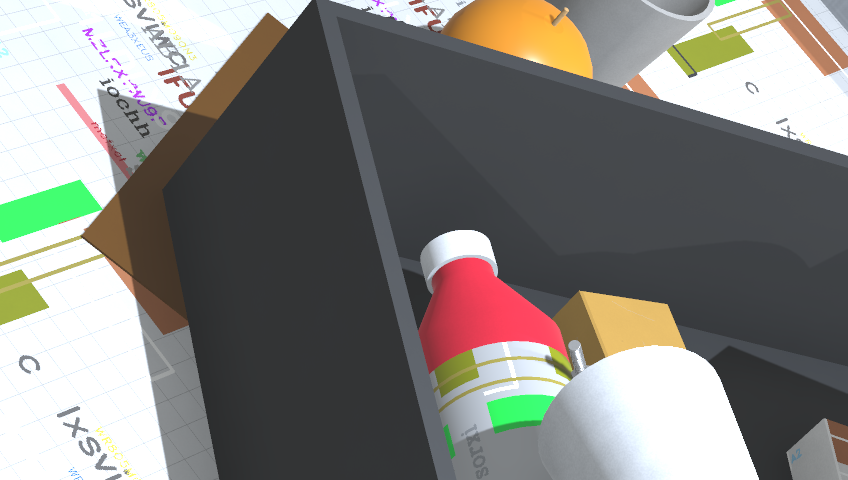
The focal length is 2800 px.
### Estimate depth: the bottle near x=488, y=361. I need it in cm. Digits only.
108.5

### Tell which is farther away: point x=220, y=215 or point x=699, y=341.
point x=699, y=341

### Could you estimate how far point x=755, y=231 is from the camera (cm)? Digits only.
123.0

